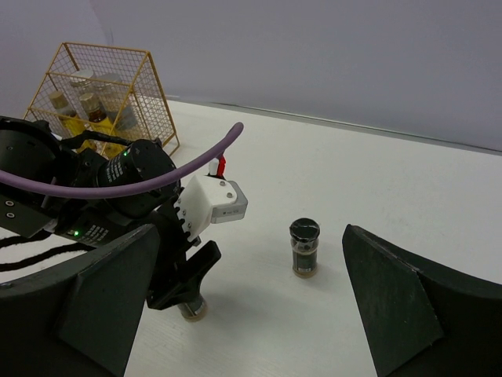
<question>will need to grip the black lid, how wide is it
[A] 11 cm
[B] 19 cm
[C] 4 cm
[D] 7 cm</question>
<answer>C</answer>
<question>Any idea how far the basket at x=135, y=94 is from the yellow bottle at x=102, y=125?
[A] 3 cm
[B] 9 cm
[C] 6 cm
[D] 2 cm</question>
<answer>B</answer>
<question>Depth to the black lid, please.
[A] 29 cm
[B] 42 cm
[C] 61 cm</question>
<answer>B</answer>
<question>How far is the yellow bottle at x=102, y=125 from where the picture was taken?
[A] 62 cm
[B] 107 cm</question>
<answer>A</answer>
